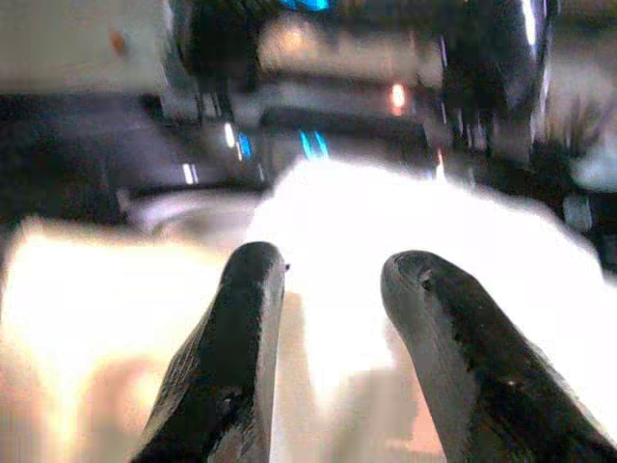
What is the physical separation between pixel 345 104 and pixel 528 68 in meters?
0.199

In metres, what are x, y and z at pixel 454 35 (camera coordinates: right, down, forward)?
(0.151, -0.198, 0.403)

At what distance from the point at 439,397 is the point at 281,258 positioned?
0.166ft

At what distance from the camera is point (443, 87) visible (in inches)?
17.15

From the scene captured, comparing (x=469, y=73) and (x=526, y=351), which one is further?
(x=469, y=73)

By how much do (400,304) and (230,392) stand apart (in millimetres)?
46

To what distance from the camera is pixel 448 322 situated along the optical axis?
0.224 feet

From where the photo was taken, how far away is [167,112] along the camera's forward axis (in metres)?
0.495

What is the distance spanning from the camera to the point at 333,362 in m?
0.113

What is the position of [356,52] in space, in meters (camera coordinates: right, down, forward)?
(0.053, -0.194, 0.435)

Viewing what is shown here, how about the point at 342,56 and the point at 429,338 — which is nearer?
the point at 429,338

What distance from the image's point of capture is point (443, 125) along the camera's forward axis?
0.467 m

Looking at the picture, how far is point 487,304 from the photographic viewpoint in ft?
0.231

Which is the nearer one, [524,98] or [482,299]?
[482,299]

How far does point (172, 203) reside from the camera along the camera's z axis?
499 millimetres

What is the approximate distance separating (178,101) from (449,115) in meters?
0.331

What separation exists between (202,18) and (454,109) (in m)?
0.308

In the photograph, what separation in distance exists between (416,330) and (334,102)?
431mm

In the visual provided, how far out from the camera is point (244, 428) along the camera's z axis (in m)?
0.056

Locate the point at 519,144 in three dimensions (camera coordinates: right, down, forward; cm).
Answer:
(24.4, -9.6, 45.2)

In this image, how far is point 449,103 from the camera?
0.448m
